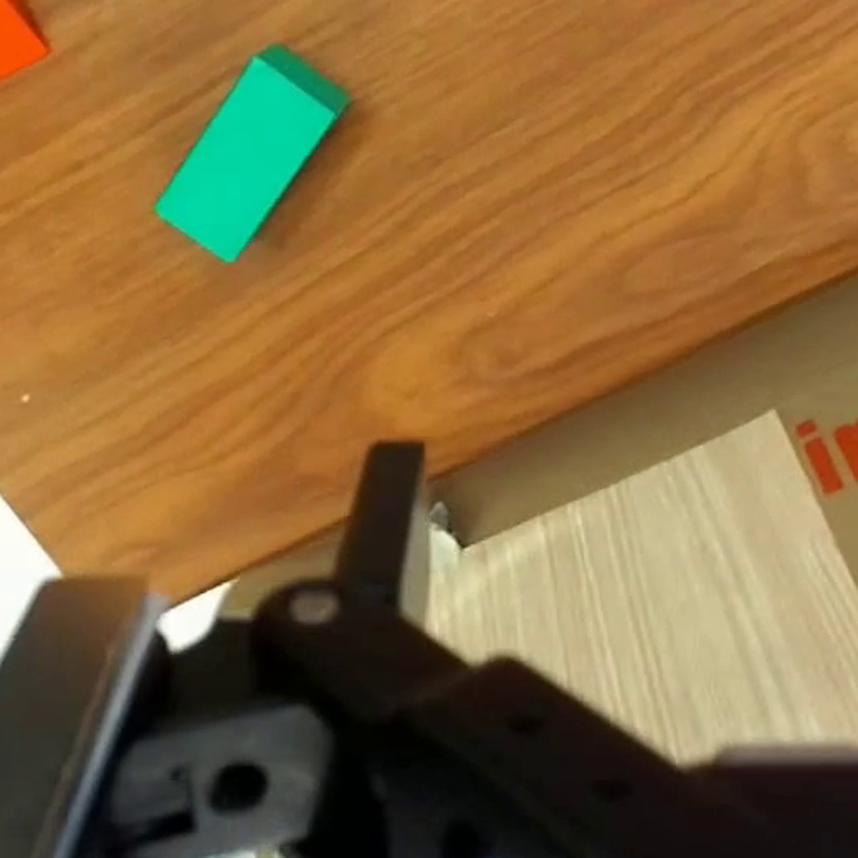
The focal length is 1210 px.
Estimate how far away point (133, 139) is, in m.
0.390
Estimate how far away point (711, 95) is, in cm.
37.8
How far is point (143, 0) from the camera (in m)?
0.374
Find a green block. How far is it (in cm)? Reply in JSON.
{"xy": [273, 118], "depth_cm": 35.0}
